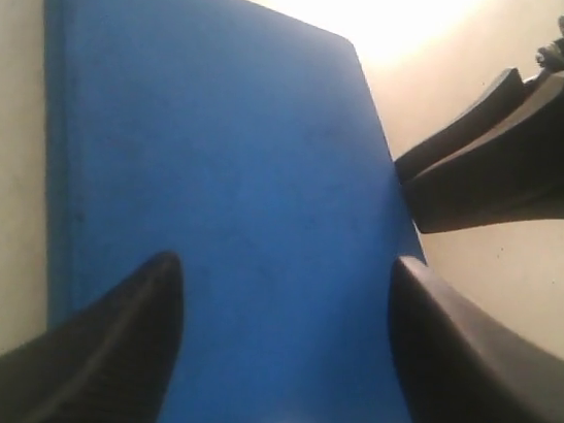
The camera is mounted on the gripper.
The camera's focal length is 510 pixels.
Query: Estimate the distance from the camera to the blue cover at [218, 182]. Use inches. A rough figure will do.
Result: 7
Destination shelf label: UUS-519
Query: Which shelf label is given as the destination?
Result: UUS-519
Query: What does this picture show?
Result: A large, flat item lies on a pale surface, with dark gripper fingers at the bottom and another dark pair of jaws at its right edge.
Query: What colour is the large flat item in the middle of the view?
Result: The large flat item is blue.
